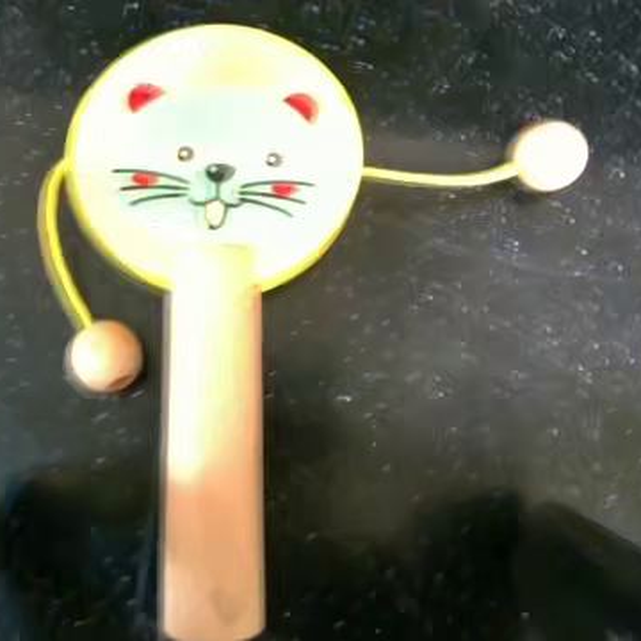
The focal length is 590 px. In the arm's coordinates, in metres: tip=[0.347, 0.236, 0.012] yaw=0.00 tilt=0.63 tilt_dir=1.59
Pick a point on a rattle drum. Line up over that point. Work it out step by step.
Rattle drum: at (214, 170)
Where the gripper would land: (260, 505)
Error right in the image ≈ -0.009 m
Error up in the image ≈ 0.053 m
Image right, in the arm's axes = (cos(yaw), sin(yaw)) = (cos(0.00), sin(0.00)) = (1.000, 0.000)
Image up, in the arm's axes = (-sin(yaw), cos(yaw)) = (0.000, 1.000)
Move = error right * image right + error up * image up = -0.009 * (1.000, 0.000) + 0.053 * (0.000, 1.000) = (-0.009, 0.053) m
Goal = tip + move = (0.347, 0.236) + (-0.009, 0.053) = (0.338, 0.289) m
Distance to move = sqrt((-0.009)^2 + 0.053^2) = 0.054 m
Lined up to begin with (within 0.02 m)? 0.054 >= 0.02, so no
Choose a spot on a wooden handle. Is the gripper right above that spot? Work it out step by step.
Wooden handle: at (210, 472)
Where the gripper would land: (260, 505)
Error right in the image ≈ -0.007 m
Error up in the image ≈ 0.007 m
Image right, in the arm's axes = (cos(yaw), sin(yaw)) = (cos(0.00), sin(0.00)) = (1.000, 0.000)
Image up, in the arm's axes = (-sin(yaw), cos(yaw)) = (0.000, 1.000)
Move = error right * image right + error up * image up = -0.007 * (1.000, 0.000) + 0.007 * (0.000, 1.000) = (-0.007, 0.007) m
Goal = tip + move = (0.347, 0.236) + (-0.007, 0.007) = (0.340, 0.243) m
Distance to move = sqrt((-0.007)^2 + 0.007^2) = 0.010 m
Lined up (within 0.02 m)? 0.010 < 0.02, so yes
